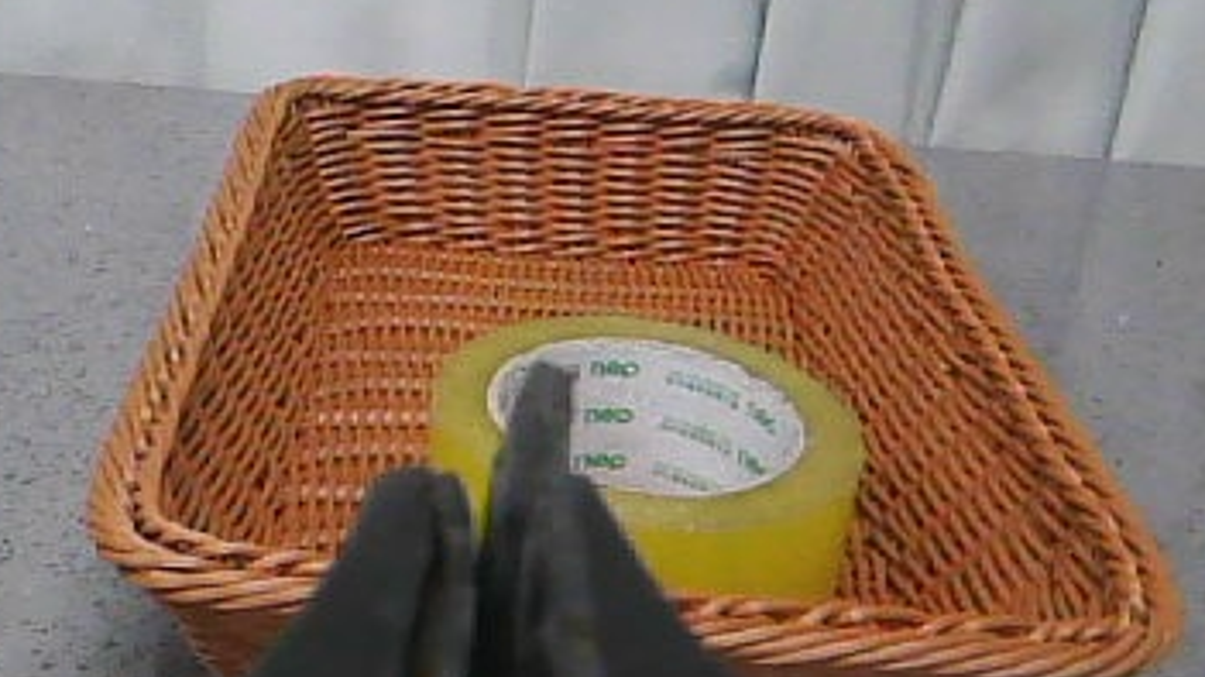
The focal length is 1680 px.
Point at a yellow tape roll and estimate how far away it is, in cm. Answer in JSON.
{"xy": [722, 455], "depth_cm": 46.4}
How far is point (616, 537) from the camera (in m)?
0.11
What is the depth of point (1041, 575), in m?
0.41
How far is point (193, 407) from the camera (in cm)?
43.4
